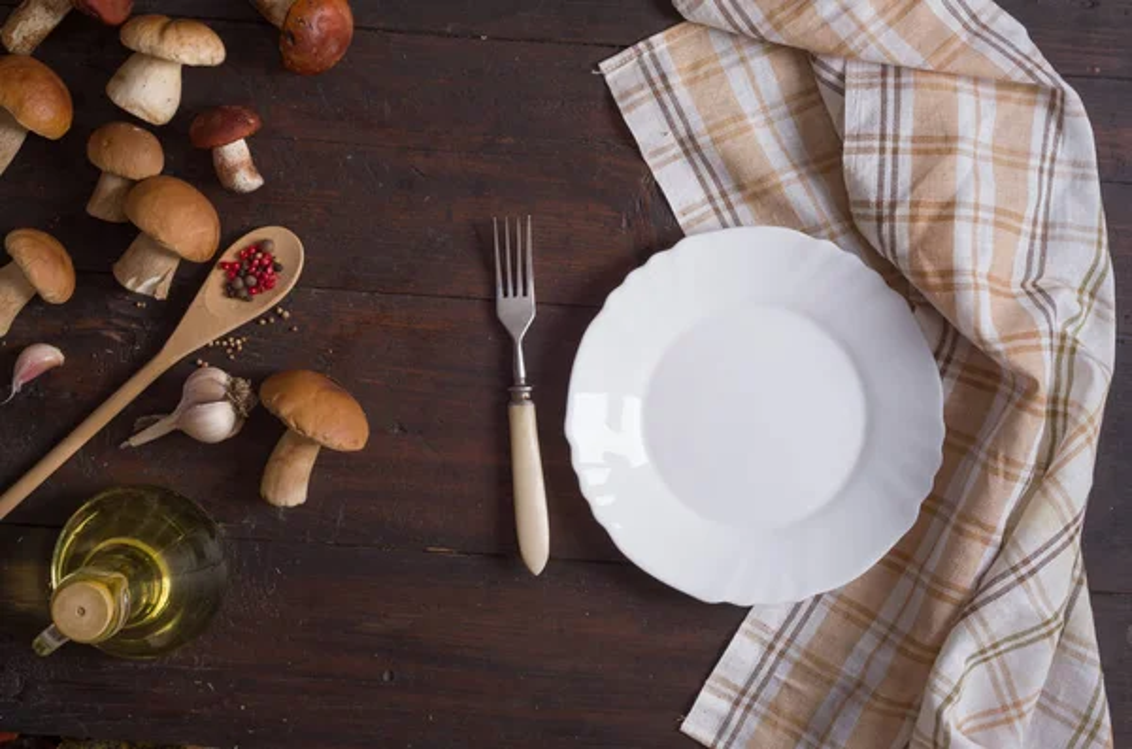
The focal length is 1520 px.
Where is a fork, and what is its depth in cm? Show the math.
Location: (521, 393)
Edge pixels: (510, 219), (536, 574)
Apparent size = √((536 - 510)² + (574 - 219)²) = 356 px
Real size ≈ 20.7 cm
Distance from the camera = focal length × real size / apparent size = 1520 × 20.7 / 356 = 88.4 cm
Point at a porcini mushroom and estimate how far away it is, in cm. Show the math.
Location: (306, 431)
Edge pixels: (280, 506), (325, 376)
Apparent size = √((325 - 280)² + (506 - 376)²) = 138 px
Real size ≈ 7.7 cm
Distance from the camera = focal length × real size / apparent size = 1520 × 7.7 / 138 = 84.8 cm
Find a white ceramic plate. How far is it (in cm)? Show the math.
Location: (755, 417)
Edge pixels: (683, 240), (823, 587)
Apparent size = √((823 - 683)² + (587 - 240)²) = 374 px
Real size ≈ 22.0 cm
Distance from the camera = focal length × real size / apparent size = 1520 × 22.0 / 374 = 89.4 cm
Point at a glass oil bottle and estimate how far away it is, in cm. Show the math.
Location: (134, 574)
Edge pixels: (33, 646), (212, 519)
Apparent size = √((212 - 33)² + (646 - 519)²) = 219 px
Real size ≈ 12.4 cm
Distance from the camera = focal length × real size / apparent size = 1520 × 12.4 / 219 = 86.1 cm
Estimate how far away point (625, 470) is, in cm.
89.2
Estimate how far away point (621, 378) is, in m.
0.890
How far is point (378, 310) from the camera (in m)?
0.905
